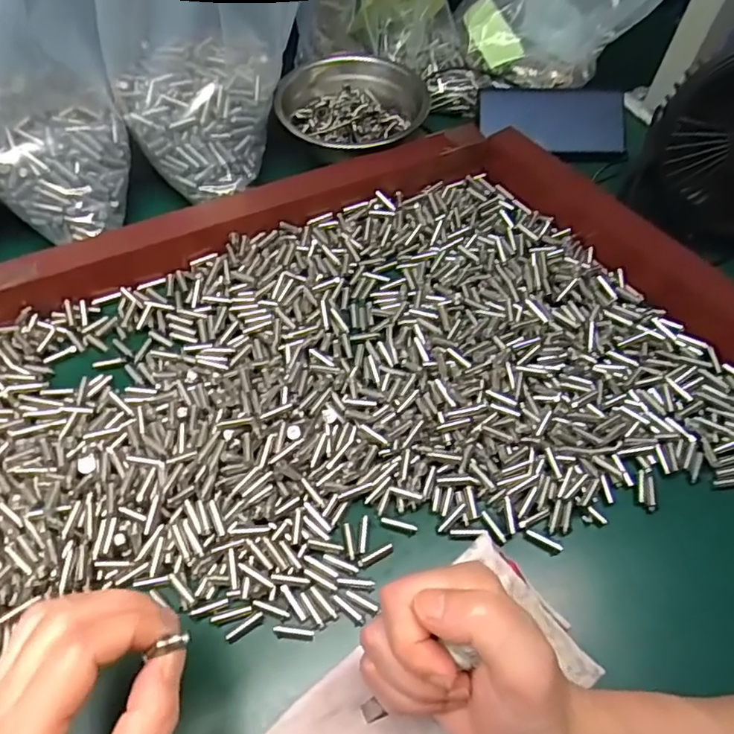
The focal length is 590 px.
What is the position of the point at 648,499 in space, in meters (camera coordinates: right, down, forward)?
(0.163, 0.077, 0.341)

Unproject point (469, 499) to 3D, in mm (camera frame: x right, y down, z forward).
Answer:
(60, 77, 345)

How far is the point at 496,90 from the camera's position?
1.739ft

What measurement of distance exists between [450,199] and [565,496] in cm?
25.1

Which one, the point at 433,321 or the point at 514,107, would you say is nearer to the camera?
the point at 433,321

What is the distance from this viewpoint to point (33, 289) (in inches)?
16.36

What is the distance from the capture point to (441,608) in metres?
0.21

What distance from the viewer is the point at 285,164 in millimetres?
542

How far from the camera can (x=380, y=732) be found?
28.1 cm

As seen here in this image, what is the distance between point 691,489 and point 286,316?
0.923ft

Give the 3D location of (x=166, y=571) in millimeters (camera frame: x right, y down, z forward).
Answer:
(-109, 111, 322)

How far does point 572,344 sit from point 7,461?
36.3 cm

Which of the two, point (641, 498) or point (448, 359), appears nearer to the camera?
point (641, 498)

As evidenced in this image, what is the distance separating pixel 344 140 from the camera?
1.588 ft

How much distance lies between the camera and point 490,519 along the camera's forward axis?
0.34 metres

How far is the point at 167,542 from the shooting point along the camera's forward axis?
32.2cm

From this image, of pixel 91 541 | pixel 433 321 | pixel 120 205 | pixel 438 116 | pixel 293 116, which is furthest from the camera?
pixel 438 116

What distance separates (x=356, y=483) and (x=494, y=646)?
0.514ft

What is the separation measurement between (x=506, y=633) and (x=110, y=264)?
362mm

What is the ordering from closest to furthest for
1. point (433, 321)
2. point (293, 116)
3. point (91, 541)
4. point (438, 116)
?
point (91, 541)
point (433, 321)
point (293, 116)
point (438, 116)

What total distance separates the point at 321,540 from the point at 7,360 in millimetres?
245

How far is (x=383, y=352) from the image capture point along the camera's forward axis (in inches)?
15.75

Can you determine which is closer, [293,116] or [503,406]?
[503,406]
